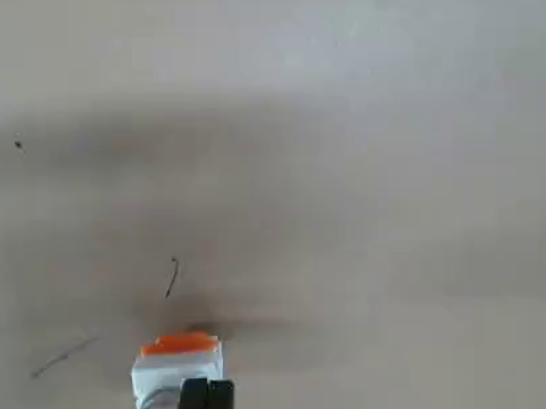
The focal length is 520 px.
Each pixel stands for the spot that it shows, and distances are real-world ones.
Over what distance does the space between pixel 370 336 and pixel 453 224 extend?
0.07 meters

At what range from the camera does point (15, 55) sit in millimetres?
228

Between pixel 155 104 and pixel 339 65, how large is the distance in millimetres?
85

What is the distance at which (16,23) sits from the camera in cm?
22.5

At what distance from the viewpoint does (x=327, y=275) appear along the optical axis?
258 millimetres

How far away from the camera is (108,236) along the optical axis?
0.815 feet

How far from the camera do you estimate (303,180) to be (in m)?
0.25

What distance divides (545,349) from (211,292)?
17.5 centimetres

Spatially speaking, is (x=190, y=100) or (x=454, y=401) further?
(x=454, y=401)

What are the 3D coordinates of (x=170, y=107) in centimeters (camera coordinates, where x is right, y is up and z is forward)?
(-4.7, 4.5, 23.7)

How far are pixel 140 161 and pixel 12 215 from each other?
6.9 centimetres

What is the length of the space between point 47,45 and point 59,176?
0.06 meters

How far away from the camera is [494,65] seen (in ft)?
0.79

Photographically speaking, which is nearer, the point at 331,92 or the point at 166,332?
the point at 331,92

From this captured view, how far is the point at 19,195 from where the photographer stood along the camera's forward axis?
24.2 centimetres

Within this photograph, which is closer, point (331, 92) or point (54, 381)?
point (331, 92)

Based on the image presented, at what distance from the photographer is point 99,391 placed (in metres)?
0.27

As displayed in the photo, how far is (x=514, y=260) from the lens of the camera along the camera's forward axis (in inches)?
10.29

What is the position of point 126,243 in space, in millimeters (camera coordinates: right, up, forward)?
(-72, -19, 250)

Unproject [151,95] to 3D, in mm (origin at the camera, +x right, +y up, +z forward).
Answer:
(-56, 50, 235)

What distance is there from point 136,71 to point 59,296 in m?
0.12
